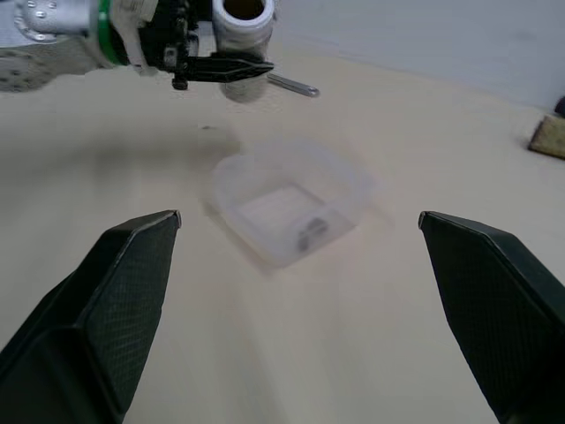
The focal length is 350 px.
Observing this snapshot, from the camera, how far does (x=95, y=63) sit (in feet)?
0.969

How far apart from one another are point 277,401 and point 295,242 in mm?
141

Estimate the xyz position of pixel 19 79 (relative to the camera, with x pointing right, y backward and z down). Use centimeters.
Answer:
(-21.4, -28.7, -10.8)

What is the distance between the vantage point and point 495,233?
0.073m

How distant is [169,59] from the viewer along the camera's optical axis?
0.933ft

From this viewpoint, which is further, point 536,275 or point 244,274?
point 244,274

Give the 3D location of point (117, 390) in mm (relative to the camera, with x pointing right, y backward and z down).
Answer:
(-29, -63, 33)

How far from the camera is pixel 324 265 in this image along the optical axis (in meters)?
0.284

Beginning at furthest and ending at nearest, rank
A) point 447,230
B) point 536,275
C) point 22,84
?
1. point 22,84
2. point 447,230
3. point 536,275

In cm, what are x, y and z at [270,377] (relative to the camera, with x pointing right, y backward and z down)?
(-0.4, -20.0, 9.6)

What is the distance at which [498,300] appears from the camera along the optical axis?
67 mm

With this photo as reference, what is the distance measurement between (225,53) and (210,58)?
14 mm

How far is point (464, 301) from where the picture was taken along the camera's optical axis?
0.254 feet

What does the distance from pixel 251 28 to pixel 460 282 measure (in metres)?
0.261

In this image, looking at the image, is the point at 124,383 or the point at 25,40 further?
the point at 25,40

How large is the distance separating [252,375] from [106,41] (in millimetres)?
270

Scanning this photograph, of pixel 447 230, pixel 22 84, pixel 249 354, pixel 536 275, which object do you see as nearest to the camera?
pixel 536 275

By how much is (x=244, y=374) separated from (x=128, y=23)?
266 mm

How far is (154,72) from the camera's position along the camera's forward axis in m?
0.305

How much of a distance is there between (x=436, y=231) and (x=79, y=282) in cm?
8.4

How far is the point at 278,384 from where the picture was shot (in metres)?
0.196

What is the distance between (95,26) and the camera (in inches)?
10.52

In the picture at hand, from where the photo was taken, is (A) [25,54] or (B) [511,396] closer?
(B) [511,396]
